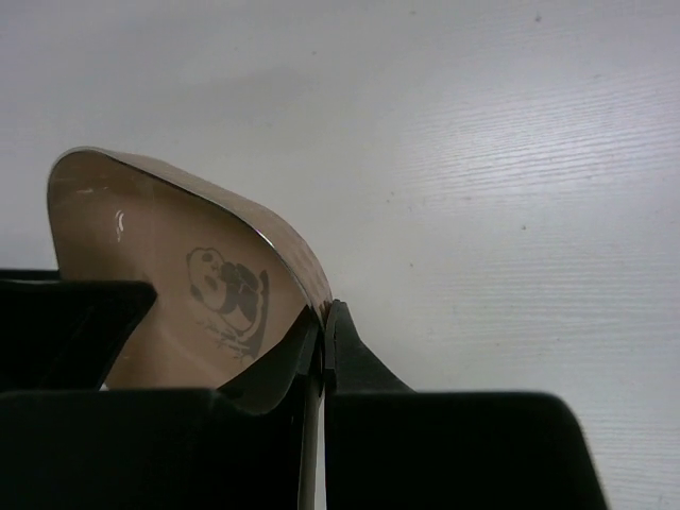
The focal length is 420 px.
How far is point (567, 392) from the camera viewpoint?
29.5 centimetres

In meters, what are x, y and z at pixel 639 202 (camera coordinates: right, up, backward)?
(0.202, 0.038, -0.282)

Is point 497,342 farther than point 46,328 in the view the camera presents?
Yes

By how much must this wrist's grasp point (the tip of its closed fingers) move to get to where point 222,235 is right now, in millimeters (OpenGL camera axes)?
(-46, 29, -32)

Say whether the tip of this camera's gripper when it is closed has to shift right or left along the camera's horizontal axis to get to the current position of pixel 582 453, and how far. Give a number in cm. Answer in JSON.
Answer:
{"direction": "right", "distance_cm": 2.3}

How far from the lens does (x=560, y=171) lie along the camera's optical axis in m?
0.297

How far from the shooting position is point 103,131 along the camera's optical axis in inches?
16.23

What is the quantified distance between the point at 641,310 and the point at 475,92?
19.3cm

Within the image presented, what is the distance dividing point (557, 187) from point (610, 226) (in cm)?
4.4

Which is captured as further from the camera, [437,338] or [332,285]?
[332,285]

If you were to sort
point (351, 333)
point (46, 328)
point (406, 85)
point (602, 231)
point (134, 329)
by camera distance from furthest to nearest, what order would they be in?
1. point (406, 85)
2. point (602, 231)
3. point (134, 329)
4. point (46, 328)
5. point (351, 333)

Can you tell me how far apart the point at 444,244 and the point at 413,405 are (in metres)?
0.297

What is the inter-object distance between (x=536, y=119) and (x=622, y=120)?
55mm

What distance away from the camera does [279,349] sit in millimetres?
99

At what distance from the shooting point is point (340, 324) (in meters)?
0.117

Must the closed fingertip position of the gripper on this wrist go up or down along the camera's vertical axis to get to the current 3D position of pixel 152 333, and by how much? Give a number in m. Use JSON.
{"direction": "down", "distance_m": 0.019}

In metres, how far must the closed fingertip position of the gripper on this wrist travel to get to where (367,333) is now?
0.193

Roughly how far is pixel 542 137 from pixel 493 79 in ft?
0.187

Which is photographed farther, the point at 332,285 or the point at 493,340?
the point at 332,285

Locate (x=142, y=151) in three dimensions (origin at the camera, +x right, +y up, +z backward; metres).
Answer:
(-0.190, 0.102, -0.398)

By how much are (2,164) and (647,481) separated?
652mm

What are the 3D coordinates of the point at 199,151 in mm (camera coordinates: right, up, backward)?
(-130, 97, -381)

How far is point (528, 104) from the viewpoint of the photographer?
0.303 meters

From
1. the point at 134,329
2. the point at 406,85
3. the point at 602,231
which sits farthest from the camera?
the point at 406,85

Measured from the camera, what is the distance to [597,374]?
0.290 meters

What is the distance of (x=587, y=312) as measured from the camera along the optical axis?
11.49 inches

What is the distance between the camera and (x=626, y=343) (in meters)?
0.285
